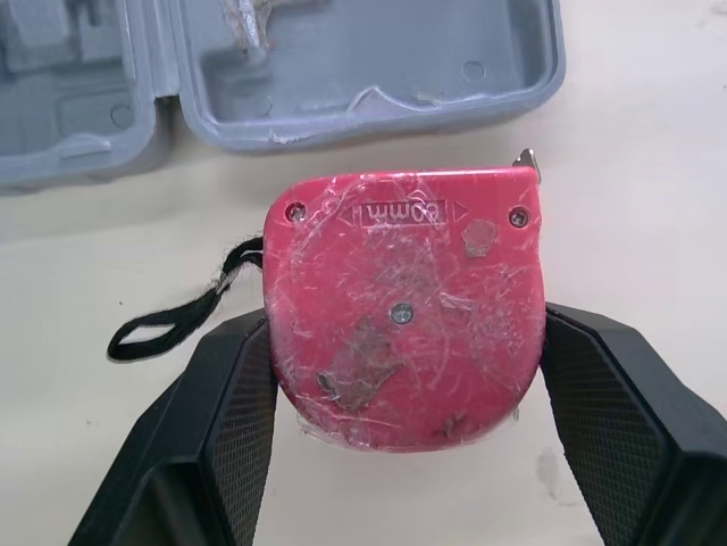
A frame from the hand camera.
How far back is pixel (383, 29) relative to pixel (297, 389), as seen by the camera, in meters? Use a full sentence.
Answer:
The difference in camera distance, pixel (383, 29) minus pixel (297, 389), is 0.061 metres.
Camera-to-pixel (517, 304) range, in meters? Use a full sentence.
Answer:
The distance from the camera to pixel (517, 304) comes out to 0.090 metres.
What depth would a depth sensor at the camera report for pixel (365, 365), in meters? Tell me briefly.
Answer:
Measured from the camera, pixel (365, 365) is 0.090 metres away.
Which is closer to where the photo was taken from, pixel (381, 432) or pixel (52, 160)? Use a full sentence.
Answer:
From the camera's viewpoint, the closer of pixel (381, 432) and pixel (52, 160) is pixel (381, 432).
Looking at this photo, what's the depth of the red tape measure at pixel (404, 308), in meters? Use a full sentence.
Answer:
Relative to the camera, the red tape measure at pixel (404, 308) sits at a depth of 0.090 metres.
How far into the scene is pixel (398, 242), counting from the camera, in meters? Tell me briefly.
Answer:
The distance between the lens and pixel (398, 242) is 0.091 metres.
